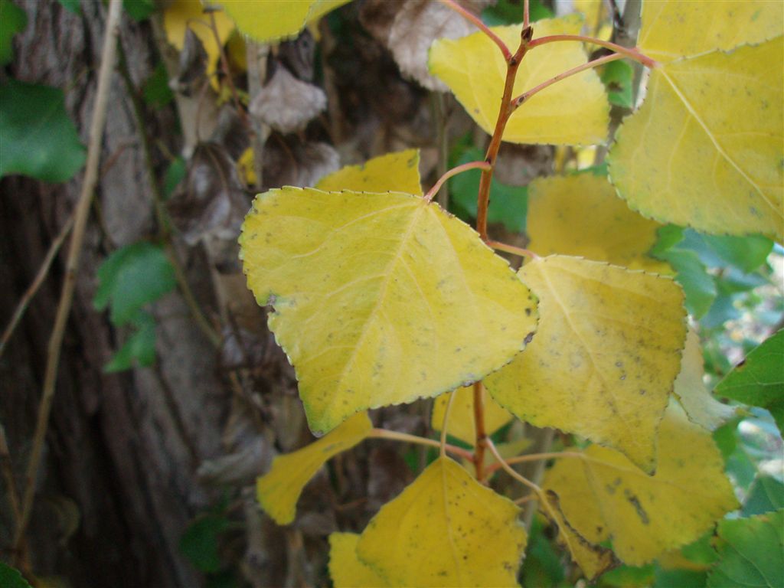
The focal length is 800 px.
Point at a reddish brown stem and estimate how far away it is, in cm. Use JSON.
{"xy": [498, 132], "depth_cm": 18.4}
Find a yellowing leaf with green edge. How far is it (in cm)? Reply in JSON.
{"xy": [379, 298], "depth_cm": 17.0}
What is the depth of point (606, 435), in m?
0.174
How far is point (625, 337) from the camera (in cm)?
18.2
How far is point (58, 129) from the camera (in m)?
0.300
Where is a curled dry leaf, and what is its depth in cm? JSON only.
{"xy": [210, 197], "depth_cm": 28.1}
